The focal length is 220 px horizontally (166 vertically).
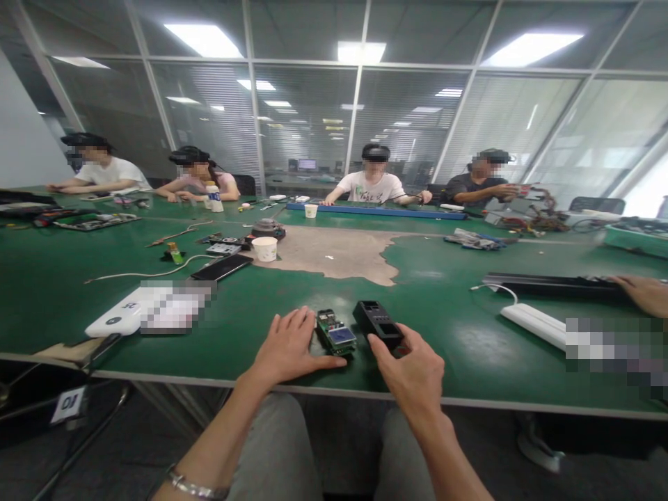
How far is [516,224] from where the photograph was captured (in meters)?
1.28

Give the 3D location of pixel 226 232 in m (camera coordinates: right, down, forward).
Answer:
(-0.459, -0.101, 0.894)

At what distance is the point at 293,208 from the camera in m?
1.43

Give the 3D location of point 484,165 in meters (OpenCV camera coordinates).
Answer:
(1.120, -0.834, 1.665)

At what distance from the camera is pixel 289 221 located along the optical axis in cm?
127.4

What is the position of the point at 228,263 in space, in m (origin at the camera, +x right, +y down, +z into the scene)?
(-0.321, 0.050, 0.634)

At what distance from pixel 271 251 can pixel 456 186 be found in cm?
196.2

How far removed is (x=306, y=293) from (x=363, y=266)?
9.62 inches

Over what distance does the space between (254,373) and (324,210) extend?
116.6 cm

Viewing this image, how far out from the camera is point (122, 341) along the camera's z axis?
1.132ft

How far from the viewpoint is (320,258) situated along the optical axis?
71.9 cm

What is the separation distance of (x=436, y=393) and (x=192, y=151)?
1967 millimetres

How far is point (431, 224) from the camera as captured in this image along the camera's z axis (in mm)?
1476

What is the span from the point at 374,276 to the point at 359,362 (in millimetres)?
313

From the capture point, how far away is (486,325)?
480mm

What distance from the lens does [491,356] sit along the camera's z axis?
0.40 m

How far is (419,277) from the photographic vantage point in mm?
661
